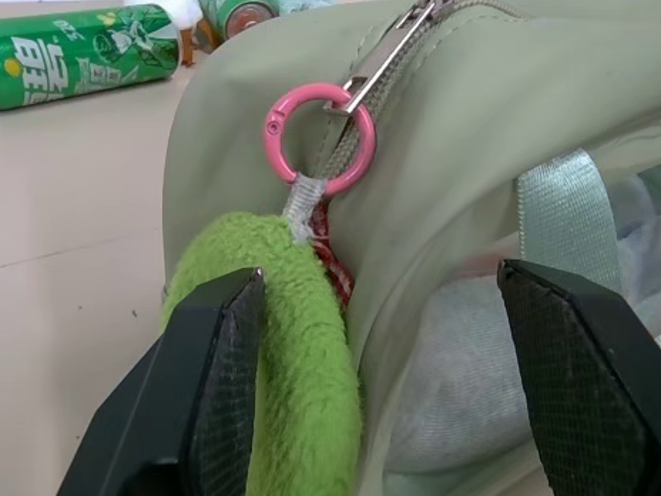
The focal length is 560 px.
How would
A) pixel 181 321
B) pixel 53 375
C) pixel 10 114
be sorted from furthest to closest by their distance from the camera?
1. pixel 10 114
2. pixel 53 375
3. pixel 181 321

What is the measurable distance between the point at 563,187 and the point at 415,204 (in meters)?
0.030

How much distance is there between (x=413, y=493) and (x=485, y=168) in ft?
0.406

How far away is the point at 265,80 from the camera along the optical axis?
12.8 centimetres

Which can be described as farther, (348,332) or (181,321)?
(348,332)

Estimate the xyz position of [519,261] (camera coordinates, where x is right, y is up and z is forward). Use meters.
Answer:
(0.034, -0.002, 0.100)

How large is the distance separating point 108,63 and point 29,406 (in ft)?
0.871

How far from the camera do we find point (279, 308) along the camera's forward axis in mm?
102

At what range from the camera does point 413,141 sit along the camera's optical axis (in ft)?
0.342

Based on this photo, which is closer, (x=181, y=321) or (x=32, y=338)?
(x=181, y=321)

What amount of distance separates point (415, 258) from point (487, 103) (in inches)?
1.31

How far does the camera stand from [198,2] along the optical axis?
502 mm

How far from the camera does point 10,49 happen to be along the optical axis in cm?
34.4

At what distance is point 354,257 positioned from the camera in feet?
0.348

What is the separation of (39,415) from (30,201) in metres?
0.140

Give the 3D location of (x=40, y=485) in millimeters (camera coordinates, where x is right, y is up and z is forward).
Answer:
(-95, -78, 182)

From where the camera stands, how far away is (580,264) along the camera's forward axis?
112 millimetres

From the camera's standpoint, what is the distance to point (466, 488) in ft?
0.621

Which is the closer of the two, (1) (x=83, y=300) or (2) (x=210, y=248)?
(2) (x=210, y=248)

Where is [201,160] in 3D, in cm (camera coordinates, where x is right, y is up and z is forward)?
(-3.3, 2.2, 14.3)

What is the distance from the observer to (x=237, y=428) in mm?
77

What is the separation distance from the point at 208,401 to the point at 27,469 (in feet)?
0.518

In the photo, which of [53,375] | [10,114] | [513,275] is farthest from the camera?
[10,114]
